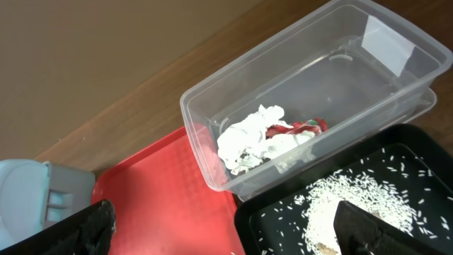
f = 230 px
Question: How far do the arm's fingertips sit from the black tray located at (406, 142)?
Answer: It's 0.329 meters.

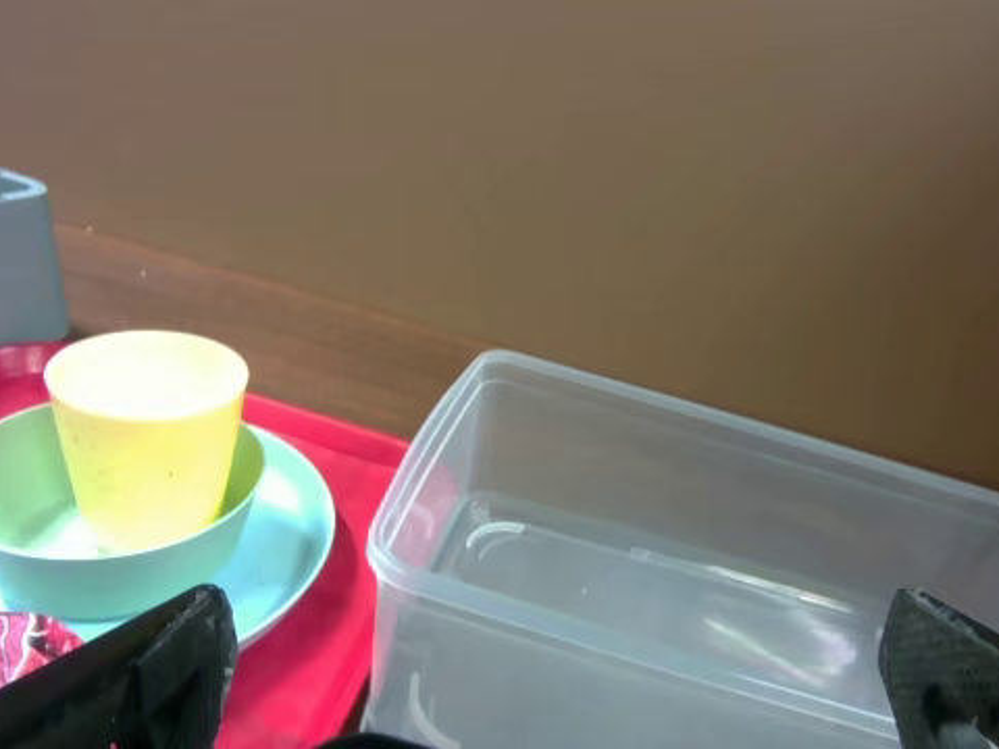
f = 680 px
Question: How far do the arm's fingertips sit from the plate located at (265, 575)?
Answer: It's 0.258 meters.

